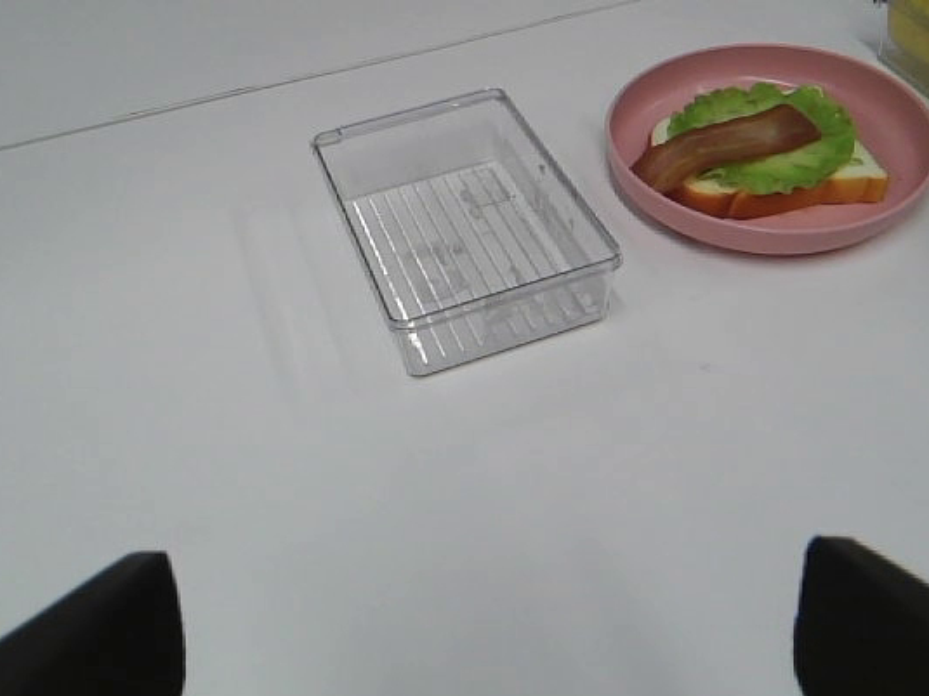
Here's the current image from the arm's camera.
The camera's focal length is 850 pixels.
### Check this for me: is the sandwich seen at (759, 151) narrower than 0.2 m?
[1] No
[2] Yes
[2]

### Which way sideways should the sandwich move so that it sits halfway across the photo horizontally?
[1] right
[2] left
[2]

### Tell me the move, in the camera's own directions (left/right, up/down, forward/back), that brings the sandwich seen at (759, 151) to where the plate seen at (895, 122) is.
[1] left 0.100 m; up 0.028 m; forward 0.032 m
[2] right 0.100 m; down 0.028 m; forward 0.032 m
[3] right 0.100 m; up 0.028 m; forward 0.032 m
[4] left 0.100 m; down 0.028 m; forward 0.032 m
[3]

